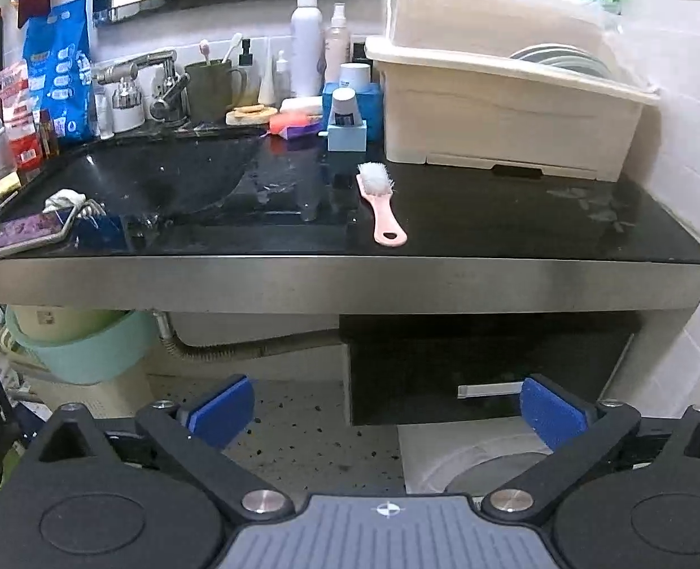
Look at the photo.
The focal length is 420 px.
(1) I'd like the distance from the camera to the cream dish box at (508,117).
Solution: About 0.490 metres
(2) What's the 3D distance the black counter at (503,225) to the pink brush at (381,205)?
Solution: About 0.130 metres
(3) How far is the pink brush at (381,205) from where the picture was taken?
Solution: About 0.428 metres
